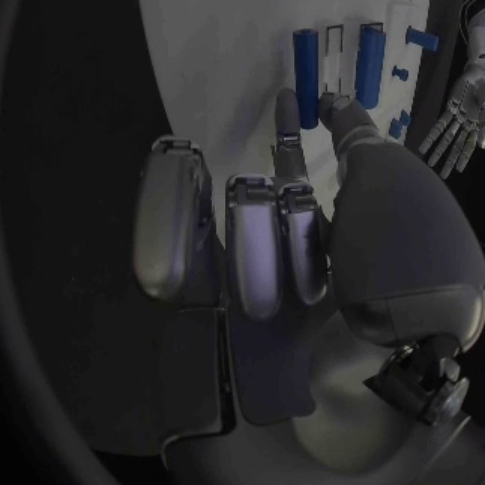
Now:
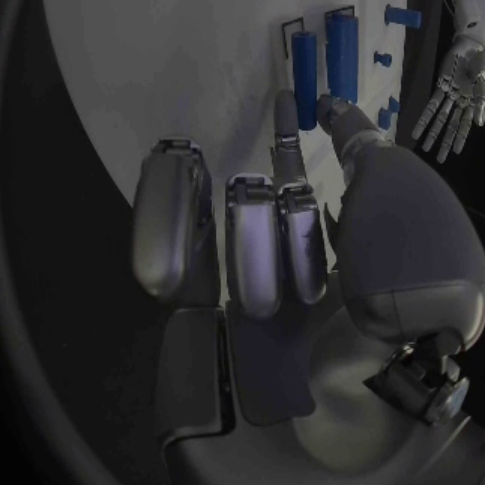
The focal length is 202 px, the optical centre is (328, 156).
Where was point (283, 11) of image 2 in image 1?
[326, 16]
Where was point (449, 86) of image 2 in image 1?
[457, 109]
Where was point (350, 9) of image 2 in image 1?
[380, 25]
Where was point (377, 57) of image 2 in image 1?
[396, 71]
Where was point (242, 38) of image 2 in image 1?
[293, 32]
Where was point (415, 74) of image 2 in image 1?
[426, 94]
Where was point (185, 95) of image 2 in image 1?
[242, 67]
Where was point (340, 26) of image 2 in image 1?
[371, 38]
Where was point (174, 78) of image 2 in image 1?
[236, 51]
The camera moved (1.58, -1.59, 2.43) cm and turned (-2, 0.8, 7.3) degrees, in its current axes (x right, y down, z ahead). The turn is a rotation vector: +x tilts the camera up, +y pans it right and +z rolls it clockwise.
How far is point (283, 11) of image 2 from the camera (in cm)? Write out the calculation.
Match in image 1: (326, 16)
Lens distortion: too large to triangulate
Depth by eye ~ 12.9 cm
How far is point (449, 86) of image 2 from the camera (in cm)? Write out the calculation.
Match in image 1: (457, 109)
Lens distortion: too large to triangulate
Depth by eye ~ 32.3 cm
